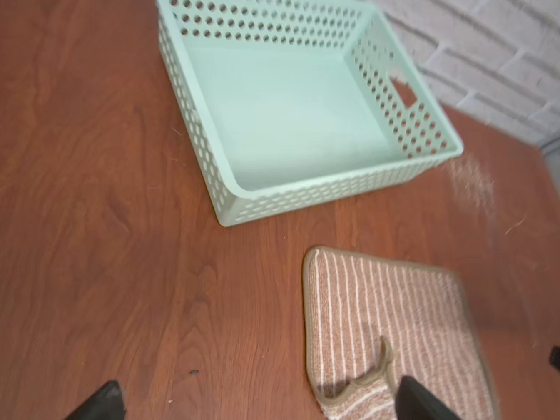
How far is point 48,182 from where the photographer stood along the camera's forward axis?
23.5 cm

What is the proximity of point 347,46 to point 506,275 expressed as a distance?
41.4cm

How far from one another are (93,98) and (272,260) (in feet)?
0.802

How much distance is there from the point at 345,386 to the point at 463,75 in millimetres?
602

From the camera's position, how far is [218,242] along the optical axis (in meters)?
0.276

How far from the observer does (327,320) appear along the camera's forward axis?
0.288 metres

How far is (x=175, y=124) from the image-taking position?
1.022ft

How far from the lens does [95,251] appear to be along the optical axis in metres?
0.229

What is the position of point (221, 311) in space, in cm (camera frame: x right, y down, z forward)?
(-5.5, 8.8, 25.0)

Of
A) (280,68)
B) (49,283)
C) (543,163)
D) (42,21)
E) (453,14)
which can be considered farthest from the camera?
(543,163)

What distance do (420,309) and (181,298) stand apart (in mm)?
280

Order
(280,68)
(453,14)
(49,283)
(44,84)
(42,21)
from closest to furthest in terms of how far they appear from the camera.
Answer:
(49,283) → (44,84) → (42,21) → (280,68) → (453,14)

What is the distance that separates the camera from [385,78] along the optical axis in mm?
441

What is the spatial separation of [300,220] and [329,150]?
0.115 meters

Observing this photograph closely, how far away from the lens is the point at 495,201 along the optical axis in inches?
19.81

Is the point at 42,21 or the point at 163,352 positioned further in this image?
the point at 42,21

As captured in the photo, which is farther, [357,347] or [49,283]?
[357,347]

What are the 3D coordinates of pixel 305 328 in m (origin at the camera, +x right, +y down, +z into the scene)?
(0.025, 0.112, 0.275)

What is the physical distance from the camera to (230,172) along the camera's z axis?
220mm

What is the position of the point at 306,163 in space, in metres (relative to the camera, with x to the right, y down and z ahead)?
(0.032, -0.053, 0.361)

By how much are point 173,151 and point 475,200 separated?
0.473 m

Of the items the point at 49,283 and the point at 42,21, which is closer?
the point at 49,283

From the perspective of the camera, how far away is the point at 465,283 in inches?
15.52
